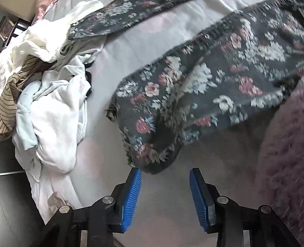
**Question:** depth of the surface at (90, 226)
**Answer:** roughly 0.052 m

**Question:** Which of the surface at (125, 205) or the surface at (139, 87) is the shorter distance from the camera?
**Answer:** the surface at (125, 205)

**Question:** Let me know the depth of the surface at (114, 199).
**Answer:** roughly 0.075 m

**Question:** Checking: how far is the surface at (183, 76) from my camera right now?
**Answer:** roughly 0.193 m

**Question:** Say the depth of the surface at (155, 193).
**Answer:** roughly 0.210 m

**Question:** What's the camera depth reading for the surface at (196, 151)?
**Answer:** roughly 0.191 m

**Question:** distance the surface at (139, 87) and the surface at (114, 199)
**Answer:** roughly 0.161 m

